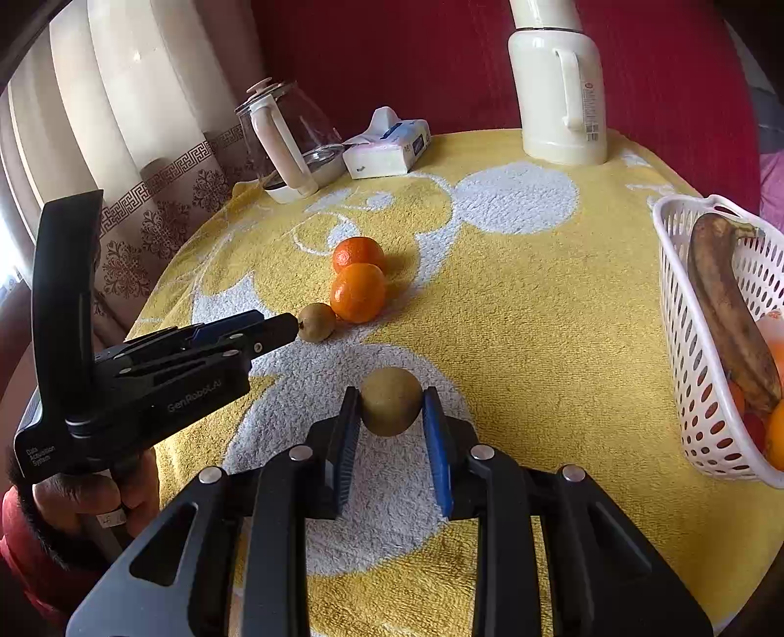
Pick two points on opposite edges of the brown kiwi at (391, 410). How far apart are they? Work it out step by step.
Physical size ≈ 2.8 cm
Opposite edges: (391, 366), (391, 436)
Apparent size = 436 - 366 = 70 px
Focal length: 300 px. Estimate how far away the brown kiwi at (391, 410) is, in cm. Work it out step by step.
Distance from the camera = focal length × physical size / apparent size = 300 × 2.8 / 70 = 12.0 cm
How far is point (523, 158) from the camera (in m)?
0.324
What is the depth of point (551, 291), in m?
0.177
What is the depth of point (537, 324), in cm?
16.5
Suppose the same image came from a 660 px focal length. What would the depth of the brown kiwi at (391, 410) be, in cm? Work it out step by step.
Distance from the camera = focal length × physical size / apparent size = 660 × 2.8 / 70 = 26.4 cm
